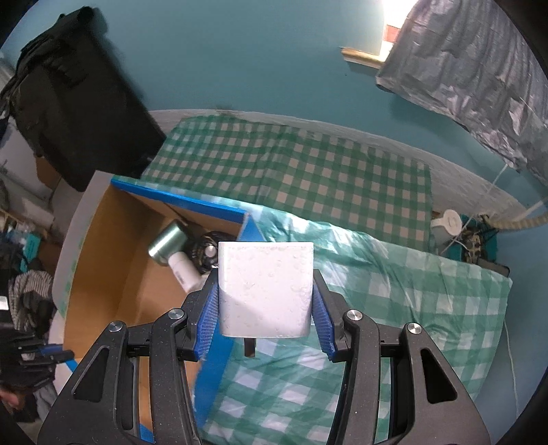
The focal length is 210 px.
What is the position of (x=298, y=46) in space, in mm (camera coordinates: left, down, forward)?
(-95, -504, 448)

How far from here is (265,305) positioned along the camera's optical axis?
0.095 meters

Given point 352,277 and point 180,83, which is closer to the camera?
point 352,277

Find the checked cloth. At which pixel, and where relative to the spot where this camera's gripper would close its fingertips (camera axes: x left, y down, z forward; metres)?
[377,274], offset (-0.149, 0.034, 0.120)

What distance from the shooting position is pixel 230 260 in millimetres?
100

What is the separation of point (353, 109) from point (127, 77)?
1060 mm

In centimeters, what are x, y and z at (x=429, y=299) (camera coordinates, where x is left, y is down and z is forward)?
(-23.4, 11.0, 21.7)

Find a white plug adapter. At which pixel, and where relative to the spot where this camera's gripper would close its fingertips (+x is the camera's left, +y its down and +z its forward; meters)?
[265,288], offset (0.001, -0.005, -0.033)

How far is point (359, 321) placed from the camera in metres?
0.070

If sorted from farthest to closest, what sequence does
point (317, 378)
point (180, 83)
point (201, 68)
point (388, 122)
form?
point (180, 83) → point (201, 68) → point (388, 122) → point (317, 378)

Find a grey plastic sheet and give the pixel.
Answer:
(462,68)

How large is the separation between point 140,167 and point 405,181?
134.0 cm

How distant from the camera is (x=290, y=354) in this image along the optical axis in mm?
231

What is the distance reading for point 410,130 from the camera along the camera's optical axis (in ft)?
1.804

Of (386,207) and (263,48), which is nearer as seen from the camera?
(263,48)

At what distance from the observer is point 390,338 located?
0.209 ft

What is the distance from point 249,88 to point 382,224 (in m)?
0.665

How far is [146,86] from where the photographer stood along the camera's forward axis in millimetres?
761

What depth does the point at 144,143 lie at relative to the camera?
1036 mm

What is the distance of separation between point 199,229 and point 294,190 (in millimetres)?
438

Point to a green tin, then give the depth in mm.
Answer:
[168,243], 270 mm
